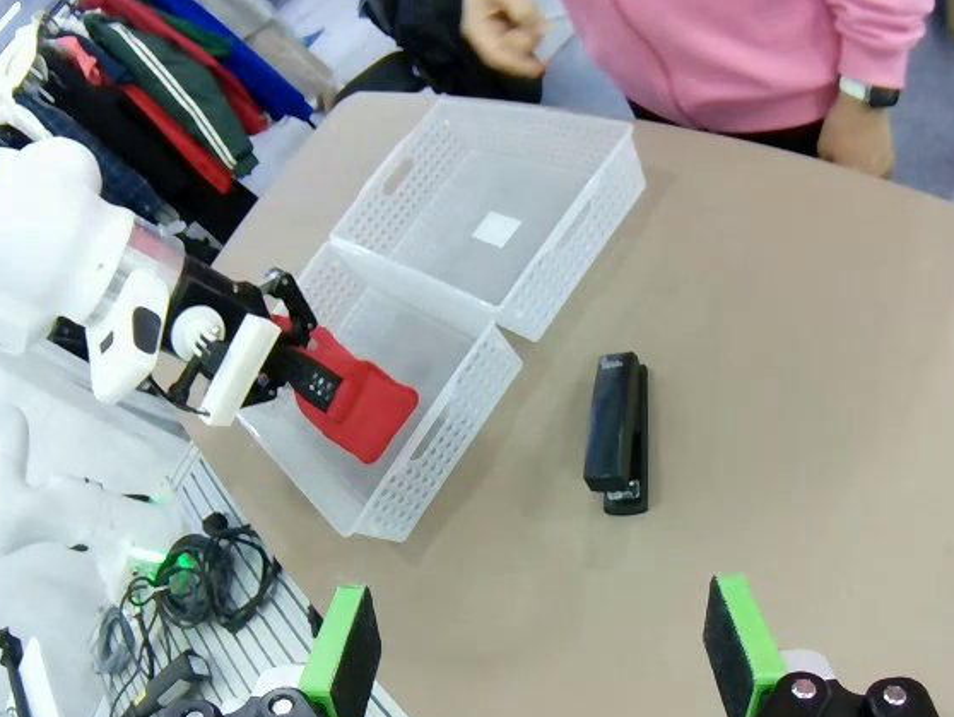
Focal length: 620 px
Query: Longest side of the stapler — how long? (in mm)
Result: 119 millimetres.
